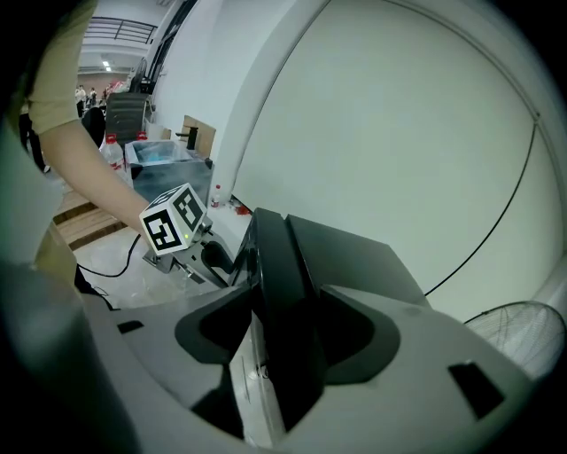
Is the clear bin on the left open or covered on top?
The bin appears to be open on top.
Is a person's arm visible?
Yes, on the left.
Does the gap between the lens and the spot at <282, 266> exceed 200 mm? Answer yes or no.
no
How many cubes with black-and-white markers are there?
There is one marker cube.
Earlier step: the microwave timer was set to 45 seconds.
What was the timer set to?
The timer was set to 45 seconds.
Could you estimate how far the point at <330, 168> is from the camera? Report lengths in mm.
737 mm
